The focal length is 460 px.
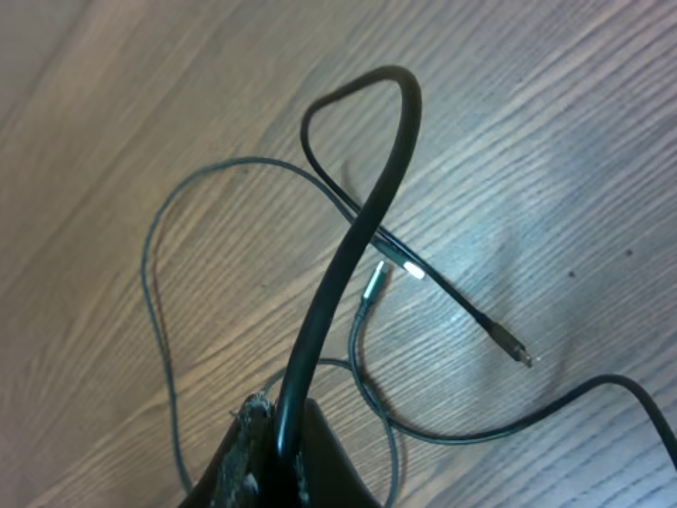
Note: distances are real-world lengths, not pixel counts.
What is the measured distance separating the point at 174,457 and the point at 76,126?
1.130ft

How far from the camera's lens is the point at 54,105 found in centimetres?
46.6

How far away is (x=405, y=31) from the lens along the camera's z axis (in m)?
0.332

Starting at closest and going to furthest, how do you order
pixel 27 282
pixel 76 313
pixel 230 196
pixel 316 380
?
pixel 316 380
pixel 230 196
pixel 76 313
pixel 27 282

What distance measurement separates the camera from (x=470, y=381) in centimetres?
30.7

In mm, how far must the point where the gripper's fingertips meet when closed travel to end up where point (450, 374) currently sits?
237

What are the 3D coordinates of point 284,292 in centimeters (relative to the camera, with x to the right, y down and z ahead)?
(-4.3, 3.0, 35.7)

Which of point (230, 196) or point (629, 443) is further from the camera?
point (230, 196)

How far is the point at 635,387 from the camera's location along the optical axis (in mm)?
277

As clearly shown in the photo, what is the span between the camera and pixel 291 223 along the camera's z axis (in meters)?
0.358

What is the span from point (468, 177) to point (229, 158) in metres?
0.193

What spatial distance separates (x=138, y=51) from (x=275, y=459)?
0.458 m

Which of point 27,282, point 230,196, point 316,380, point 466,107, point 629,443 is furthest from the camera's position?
point 27,282

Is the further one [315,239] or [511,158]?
[315,239]

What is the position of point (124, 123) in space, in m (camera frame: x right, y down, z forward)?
(-0.208, -0.127, 0.426)

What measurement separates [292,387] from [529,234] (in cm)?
25.4

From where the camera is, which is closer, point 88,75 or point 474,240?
point 474,240

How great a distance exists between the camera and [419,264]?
32.1 cm

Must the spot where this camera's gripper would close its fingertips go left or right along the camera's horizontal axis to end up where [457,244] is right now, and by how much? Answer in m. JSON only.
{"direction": "right", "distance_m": 0.088}

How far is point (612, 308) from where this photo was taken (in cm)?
28.2

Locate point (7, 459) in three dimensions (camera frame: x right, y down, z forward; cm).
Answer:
(-36.5, 22.8, 46.8)

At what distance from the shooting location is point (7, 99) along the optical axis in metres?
0.480

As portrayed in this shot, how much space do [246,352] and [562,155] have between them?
10.38 inches

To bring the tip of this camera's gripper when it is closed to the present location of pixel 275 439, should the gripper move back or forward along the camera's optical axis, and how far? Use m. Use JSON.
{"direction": "back", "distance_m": 0.021}

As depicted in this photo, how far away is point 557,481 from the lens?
288 millimetres

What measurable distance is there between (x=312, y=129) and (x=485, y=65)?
128 mm

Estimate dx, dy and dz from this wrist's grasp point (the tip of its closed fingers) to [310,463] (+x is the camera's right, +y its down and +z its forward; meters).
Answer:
(0.006, -0.004, -0.029)
